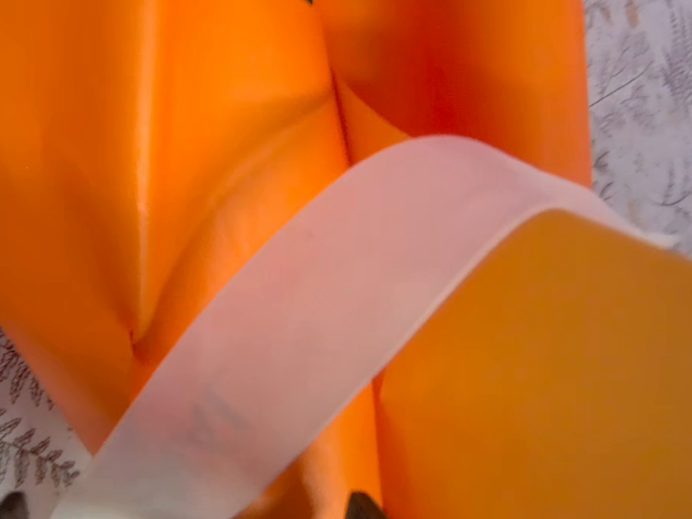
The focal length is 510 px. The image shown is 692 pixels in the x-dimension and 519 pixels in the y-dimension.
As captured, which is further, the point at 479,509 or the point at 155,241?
the point at 479,509

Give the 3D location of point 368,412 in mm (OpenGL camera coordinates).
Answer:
(4, -36, -140)

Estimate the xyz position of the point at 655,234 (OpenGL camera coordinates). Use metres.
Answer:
(0.206, 0.019, -0.444)

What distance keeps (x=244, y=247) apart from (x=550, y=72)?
91mm

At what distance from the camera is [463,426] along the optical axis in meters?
0.13

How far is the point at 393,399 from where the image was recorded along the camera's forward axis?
14.4 centimetres

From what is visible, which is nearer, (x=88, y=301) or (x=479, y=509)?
(x=88, y=301)

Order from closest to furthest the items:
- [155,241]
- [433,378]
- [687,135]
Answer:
[155,241]
[433,378]
[687,135]

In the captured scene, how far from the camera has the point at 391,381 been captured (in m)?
0.14

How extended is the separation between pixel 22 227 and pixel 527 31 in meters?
0.12

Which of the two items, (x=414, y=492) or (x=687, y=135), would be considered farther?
(x=687, y=135)

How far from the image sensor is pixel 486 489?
0.446 feet

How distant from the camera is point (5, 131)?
70mm

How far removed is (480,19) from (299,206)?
0.07m

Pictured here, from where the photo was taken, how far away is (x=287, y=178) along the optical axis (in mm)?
98

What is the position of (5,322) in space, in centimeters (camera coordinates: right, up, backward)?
(-6.3, -1.2, -8.4)

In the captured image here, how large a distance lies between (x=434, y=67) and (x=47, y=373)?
0.12m

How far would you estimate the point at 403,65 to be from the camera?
0.496 ft

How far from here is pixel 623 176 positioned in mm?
416

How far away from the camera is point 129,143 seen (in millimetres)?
72

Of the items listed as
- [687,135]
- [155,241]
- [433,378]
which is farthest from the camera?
[687,135]

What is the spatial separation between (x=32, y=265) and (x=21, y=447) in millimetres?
75

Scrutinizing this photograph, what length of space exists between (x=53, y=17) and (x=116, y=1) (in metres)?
0.01
